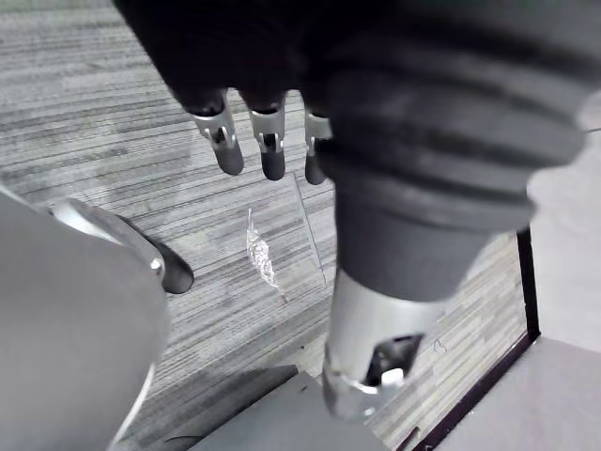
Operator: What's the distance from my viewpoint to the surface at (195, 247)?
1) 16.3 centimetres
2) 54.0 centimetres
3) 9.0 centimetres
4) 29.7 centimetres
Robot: 2) 54.0 centimetres
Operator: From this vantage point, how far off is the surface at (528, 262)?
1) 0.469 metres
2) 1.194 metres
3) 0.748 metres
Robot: 2) 1.194 metres
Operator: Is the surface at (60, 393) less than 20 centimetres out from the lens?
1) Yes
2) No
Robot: 1) Yes
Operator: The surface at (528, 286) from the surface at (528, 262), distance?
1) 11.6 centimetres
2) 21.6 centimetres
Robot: 1) 11.6 centimetres
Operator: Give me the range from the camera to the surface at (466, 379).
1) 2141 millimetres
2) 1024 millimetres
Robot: 2) 1024 millimetres
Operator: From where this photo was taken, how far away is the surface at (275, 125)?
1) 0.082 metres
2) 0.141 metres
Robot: 2) 0.141 metres
